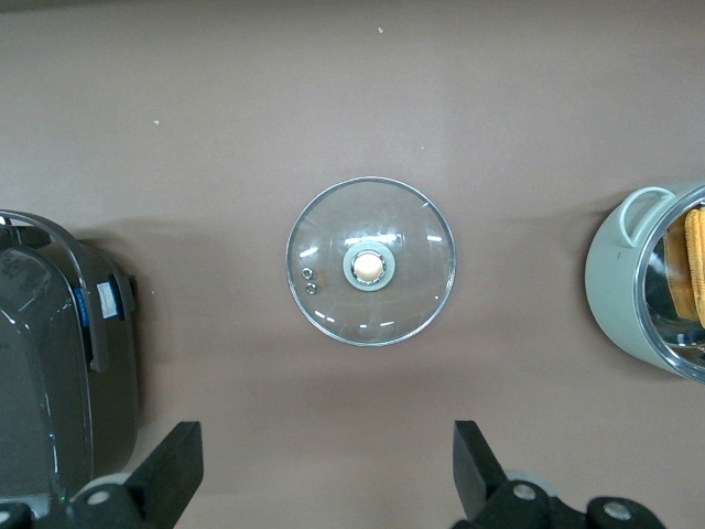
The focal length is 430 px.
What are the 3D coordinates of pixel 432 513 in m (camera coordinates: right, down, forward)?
(0.114, 0.363, 0.632)

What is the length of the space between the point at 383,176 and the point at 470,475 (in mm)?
510

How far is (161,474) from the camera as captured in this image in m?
0.119

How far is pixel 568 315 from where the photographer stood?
602mm

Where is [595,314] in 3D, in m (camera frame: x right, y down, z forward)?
(0.320, 0.060, 0.567)

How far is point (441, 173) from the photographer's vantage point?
0.595 m

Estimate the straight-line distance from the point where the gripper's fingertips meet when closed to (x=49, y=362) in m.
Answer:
0.432

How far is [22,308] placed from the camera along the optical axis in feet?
1.481

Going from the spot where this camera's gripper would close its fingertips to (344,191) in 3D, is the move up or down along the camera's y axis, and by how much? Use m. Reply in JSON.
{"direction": "up", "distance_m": 0.172}

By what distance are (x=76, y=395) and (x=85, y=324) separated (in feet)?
0.260

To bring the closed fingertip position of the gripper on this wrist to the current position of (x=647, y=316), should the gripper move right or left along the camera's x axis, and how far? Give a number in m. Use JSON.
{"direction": "right", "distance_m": 0.333}

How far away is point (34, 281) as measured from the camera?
474 millimetres

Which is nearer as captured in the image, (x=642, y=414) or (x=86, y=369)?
(x=86, y=369)

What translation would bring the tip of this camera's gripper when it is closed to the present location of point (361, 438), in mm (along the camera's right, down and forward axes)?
(19, 187, 464)

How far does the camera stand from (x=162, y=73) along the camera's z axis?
0.599 metres

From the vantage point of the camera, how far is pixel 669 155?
1.900ft

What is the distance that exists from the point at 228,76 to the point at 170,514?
1.952 feet

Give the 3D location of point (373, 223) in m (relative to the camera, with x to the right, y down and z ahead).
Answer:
(0.025, -0.065, 0.604)

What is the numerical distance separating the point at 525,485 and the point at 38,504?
1.858 ft

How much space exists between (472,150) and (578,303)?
10.36 inches

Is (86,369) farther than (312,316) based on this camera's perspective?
No

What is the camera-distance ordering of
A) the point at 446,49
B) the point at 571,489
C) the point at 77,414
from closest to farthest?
the point at 77,414 → the point at 446,49 → the point at 571,489

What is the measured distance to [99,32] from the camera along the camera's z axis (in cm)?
59.8

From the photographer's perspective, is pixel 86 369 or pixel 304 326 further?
pixel 304 326

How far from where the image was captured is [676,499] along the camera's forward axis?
615mm

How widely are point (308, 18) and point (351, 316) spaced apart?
1.378ft

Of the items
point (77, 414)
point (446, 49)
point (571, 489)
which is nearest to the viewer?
point (77, 414)
